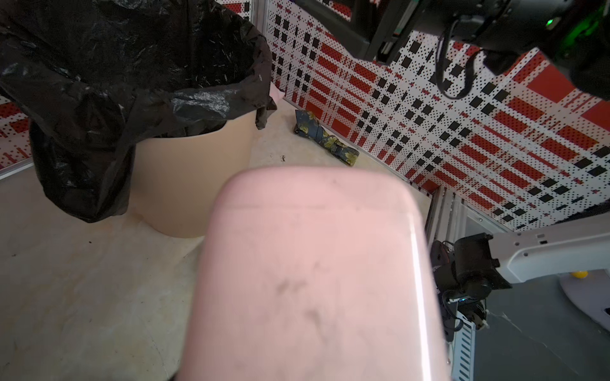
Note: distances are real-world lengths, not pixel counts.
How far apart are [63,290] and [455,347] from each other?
2.176 ft

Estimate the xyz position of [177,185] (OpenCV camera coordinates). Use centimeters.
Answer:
(-16.3, -0.3, 26.6)

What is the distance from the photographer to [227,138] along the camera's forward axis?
0.246 meters

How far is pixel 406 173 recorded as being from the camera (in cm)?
72.2

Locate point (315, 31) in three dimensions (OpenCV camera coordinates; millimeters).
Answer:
(22, -424, 617)

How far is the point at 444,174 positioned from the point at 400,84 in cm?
29.1

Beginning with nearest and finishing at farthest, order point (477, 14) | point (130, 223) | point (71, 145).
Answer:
point (477, 14) → point (71, 145) → point (130, 223)

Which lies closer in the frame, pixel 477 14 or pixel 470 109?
pixel 477 14

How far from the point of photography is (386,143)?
2.291 feet

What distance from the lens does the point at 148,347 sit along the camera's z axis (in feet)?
0.985

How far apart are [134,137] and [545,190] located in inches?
33.06

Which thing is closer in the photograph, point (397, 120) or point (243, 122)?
point (243, 122)

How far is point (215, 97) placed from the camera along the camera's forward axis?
0.603ft

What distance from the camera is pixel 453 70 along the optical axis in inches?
19.90

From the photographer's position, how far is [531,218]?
1.985ft

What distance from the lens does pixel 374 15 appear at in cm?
18.4

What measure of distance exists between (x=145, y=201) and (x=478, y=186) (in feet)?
2.617

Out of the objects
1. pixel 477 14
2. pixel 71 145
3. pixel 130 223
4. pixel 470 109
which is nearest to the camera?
pixel 477 14

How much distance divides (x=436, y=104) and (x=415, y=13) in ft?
1.619

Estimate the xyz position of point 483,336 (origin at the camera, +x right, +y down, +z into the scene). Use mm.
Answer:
(360, 286, 439)

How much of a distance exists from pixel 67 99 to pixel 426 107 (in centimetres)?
66.9

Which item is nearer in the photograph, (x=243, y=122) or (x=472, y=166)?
(x=243, y=122)

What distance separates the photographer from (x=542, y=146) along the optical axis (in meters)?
0.501
